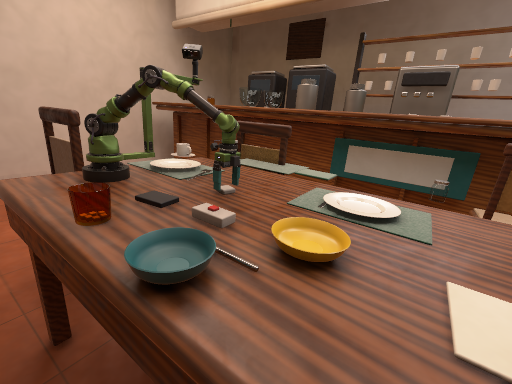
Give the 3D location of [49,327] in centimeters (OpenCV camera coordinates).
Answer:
(-90.0, 59.1, 105.0)

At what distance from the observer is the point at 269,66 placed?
18.342 feet

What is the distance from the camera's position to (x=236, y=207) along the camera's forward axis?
0.804 meters

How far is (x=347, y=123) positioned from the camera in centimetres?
255.1

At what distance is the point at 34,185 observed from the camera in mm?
860

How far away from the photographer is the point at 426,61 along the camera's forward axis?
3986mm

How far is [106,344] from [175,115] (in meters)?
4.012

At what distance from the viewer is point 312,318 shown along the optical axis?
0.375m

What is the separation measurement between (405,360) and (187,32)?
19.803 feet

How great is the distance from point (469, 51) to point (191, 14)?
4.421 m

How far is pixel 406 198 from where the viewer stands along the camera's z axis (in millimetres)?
2588

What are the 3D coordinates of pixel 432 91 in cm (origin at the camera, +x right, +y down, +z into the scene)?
(207.1, -117.9, 282.6)

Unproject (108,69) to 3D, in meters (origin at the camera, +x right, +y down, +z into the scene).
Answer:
(-2.419, -2.009, 3.949)

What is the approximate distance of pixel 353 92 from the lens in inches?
104.91

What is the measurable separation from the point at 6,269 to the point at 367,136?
3.260m

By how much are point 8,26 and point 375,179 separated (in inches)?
187.79

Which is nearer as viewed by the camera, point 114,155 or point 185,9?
point 114,155

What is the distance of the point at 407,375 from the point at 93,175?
1.078 m

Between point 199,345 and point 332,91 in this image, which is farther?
point 332,91

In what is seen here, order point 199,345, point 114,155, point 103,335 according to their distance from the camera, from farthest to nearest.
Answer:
point 103,335 → point 114,155 → point 199,345

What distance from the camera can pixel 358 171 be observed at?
2.740 metres

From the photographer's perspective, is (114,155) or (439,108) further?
(439,108)

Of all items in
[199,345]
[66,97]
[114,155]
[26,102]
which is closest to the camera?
[199,345]
